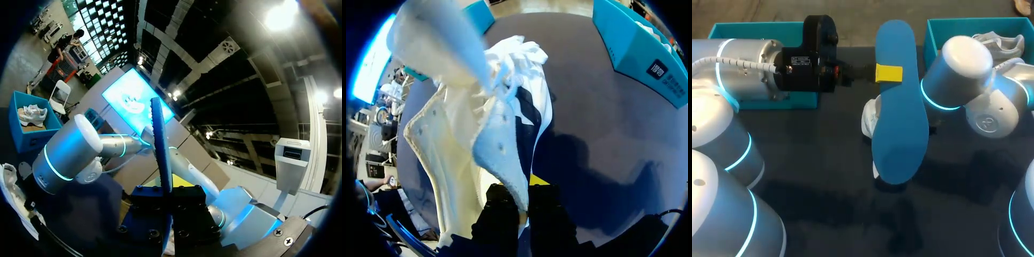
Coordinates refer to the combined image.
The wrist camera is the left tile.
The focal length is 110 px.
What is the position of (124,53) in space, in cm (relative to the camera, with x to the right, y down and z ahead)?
(-324.1, -546.9, 616.2)

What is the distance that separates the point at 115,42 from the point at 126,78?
22.786 feet

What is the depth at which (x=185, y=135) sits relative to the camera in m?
2.165

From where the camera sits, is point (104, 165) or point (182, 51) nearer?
point (104, 165)

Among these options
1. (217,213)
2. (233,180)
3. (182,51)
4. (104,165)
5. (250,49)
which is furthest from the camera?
(182,51)

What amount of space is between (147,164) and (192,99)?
18.528ft

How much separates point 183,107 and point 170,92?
4.529 ft

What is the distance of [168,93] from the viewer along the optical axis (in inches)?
302.15

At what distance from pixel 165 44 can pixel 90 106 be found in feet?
17.016

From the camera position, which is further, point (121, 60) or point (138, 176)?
point (121, 60)

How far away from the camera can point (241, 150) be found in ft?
20.133

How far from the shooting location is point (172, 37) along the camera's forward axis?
13.801 feet

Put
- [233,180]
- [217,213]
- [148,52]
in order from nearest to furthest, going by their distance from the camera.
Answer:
[217,213]
[233,180]
[148,52]

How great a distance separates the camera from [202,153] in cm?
221.5

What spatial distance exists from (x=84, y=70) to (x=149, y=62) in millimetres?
4316

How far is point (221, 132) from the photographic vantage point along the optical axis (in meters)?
6.591

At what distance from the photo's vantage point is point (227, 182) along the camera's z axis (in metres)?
2.287

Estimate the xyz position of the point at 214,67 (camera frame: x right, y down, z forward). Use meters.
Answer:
(2.045, -2.907, 4.319)

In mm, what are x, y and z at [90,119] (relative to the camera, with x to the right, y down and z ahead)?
(-1331, -191, 1537)

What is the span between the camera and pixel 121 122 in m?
2.002

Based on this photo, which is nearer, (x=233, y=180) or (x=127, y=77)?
(x=127, y=77)

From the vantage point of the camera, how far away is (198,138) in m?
7.537

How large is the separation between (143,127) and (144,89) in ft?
1.874
